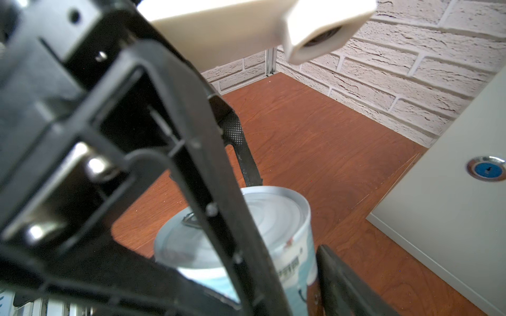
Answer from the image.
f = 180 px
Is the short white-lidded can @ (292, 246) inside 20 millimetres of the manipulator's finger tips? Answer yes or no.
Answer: no
